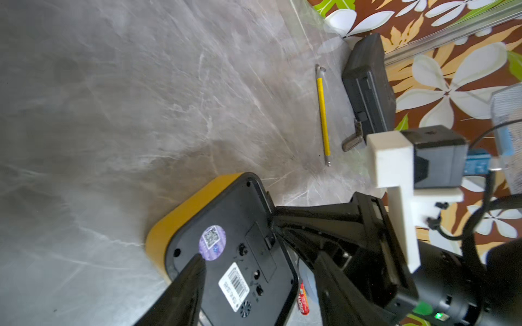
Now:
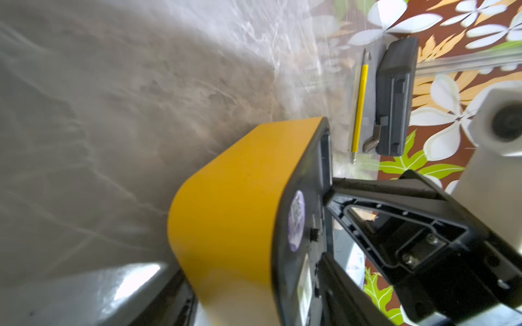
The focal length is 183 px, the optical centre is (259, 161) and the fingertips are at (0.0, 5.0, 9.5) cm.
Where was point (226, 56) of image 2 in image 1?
[159, 132]
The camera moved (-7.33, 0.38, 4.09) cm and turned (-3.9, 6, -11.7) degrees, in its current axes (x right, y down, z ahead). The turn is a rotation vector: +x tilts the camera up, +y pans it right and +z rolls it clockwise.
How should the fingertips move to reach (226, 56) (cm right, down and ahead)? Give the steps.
Same point in image 1: (159, 132)
Lens distortion: small
With the camera's turn undone = (159, 132) rotated by (3.9, -6, 11.7) degrees = (141, 93)
Shift in x = 141 - 226 = -85 px
Pixels from centre = 141 - 259 = -118 px
Depth = (focal length · move right - pixels from centre · move ahead) / shift = (183 · (-7.33) - (-118) · 4.09) / (-85) = (-1341.39 - (-482.62)) / (-85) = -858.77 / (-85) = 10.1 cm
Right of the camera ≈ -1.9 cm
Down from the camera ≈ -5.4 cm
From the fingertips = (right, down, depth) - fingertips = (-1.9, -5.4, 10.1) - (0.0, 5.0, 9.5) = (-1.9, -10.4, 0.6) cm
Between the fingers? no
